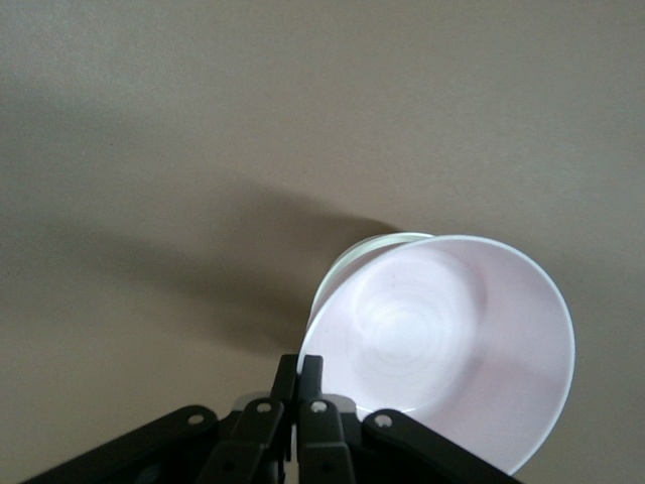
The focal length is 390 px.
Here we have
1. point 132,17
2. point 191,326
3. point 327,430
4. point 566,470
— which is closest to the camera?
point 327,430

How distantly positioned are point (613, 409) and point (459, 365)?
232 millimetres

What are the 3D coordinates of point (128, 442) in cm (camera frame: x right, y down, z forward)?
(-5.2, 5.2, 10.2)

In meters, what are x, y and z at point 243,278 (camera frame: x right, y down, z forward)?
(-0.057, 0.022, 0.271)

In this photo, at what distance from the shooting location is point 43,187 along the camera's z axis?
9.66 inches

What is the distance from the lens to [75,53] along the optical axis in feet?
0.755

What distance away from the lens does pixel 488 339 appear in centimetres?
18.6

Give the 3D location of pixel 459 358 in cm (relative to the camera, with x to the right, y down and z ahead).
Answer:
(6.6, 5.6, 19.3)

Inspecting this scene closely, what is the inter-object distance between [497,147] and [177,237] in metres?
0.225

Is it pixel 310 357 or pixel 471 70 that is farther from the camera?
pixel 471 70

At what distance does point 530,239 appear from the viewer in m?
0.284

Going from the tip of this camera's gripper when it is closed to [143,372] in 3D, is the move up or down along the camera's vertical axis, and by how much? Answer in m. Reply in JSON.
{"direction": "down", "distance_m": 0.029}

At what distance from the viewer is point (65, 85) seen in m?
0.234

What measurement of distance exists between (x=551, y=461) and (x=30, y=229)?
0.437m

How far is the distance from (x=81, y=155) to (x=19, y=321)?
0.123 m

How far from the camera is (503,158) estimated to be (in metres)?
0.268

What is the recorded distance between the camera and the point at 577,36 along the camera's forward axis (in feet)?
0.835

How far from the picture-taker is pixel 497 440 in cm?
17.1

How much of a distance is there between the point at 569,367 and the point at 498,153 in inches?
6.28

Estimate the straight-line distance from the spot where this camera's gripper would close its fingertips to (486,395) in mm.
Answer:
88

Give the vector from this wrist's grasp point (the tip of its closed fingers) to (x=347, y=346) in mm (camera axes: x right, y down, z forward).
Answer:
(21, -14, 26)

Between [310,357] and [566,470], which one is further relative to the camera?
[566,470]

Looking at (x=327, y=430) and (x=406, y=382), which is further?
(x=406, y=382)

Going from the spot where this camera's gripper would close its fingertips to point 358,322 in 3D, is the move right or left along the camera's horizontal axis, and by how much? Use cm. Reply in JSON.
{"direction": "right", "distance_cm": 2.6}

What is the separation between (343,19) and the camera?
23.9 centimetres

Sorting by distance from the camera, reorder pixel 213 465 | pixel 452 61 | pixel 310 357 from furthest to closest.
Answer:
pixel 452 61, pixel 310 357, pixel 213 465

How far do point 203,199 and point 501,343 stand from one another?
195 mm
